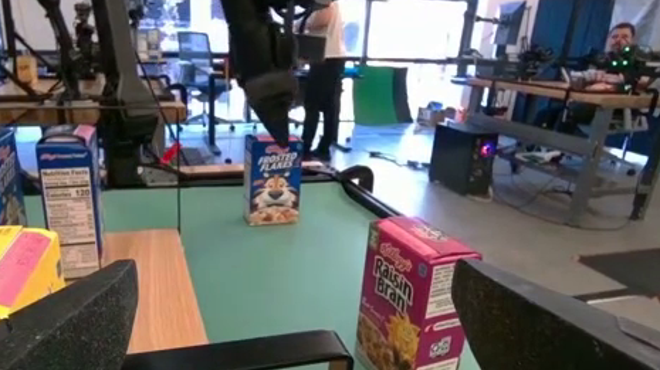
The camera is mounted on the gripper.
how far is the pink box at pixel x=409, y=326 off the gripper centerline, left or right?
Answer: Right by 9.0 cm
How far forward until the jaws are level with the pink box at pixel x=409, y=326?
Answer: 17.2 cm
